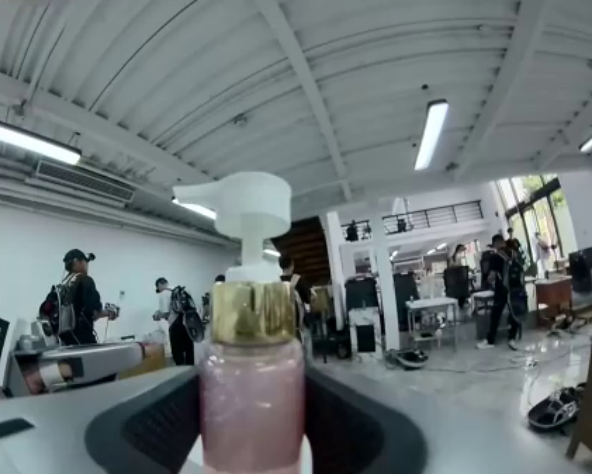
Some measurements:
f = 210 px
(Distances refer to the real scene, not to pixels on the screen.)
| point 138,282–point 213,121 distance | 2.8m |
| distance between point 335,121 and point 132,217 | 3.0m |
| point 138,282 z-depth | 2.9m |
